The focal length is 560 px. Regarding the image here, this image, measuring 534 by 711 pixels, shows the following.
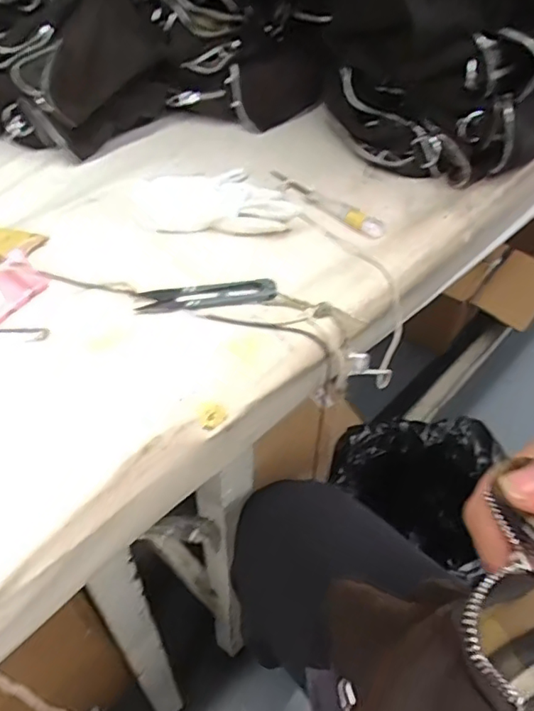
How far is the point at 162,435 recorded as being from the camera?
0.327 m

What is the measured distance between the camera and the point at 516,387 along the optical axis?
5.336 ft

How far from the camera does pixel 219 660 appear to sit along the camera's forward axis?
3.042 ft

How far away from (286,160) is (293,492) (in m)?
0.324

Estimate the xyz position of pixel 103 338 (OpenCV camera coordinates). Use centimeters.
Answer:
(-11.1, -1.1, 37.9)

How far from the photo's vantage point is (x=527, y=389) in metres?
1.642

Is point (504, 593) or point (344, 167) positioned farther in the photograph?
point (344, 167)

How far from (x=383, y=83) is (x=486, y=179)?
0.145m

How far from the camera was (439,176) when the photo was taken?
21.99 inches

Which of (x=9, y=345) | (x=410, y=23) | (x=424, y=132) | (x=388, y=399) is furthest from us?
(x=388, y=399)

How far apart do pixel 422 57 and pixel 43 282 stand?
1.234 feet

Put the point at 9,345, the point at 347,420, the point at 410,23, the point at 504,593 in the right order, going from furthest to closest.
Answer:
the point at 347,420
the point at 410,23
the point at 9,345
the point at 504,593

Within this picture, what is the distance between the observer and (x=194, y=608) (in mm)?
940

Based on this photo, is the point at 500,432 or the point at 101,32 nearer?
the point at 101,32

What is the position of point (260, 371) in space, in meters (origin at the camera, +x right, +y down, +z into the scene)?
(-0.004, 0.011, 0.385)

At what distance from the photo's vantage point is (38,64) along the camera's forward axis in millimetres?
498

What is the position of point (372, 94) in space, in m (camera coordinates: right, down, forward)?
(0.107, -0.264, 0.567)

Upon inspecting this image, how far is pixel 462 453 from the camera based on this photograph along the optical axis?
2.954 ft

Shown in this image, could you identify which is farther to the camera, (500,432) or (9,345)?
(500,432)

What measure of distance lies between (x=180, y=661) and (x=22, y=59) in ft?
2.872

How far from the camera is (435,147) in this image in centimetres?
53.6

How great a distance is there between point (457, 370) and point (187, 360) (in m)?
1.013

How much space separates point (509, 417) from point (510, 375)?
128 millimetres
